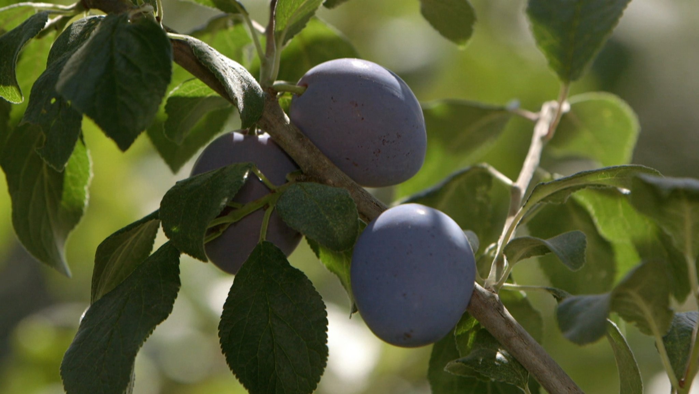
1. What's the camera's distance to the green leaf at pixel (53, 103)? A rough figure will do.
0.29 metres
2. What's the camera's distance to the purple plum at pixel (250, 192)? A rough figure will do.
0.34 metres
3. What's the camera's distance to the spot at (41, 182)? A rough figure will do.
0.39 metres
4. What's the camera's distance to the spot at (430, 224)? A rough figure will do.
0.30 metres
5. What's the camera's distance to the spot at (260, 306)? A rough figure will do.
0.31 metres
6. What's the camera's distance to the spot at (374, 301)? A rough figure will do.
0.30 metres
